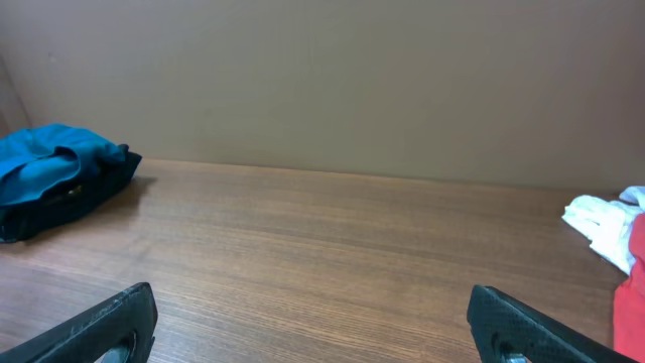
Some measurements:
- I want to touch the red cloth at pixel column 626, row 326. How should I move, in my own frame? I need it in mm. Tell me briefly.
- 282mm right, 176mm down and 148mm forward to get there.
